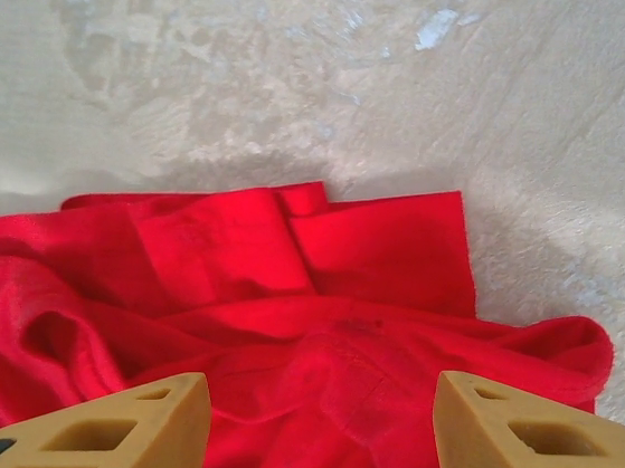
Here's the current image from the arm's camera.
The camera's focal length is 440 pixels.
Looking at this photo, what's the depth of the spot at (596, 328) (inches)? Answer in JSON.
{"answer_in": 5.1}
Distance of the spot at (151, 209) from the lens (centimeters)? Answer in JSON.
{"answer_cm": 17.5}
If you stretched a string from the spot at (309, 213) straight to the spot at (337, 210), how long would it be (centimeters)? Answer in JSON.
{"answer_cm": 1.1}
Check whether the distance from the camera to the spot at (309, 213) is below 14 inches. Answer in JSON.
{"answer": true}
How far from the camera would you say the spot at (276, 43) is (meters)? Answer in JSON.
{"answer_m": 0.170}
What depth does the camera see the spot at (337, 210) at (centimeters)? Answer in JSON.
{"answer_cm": 15.5}
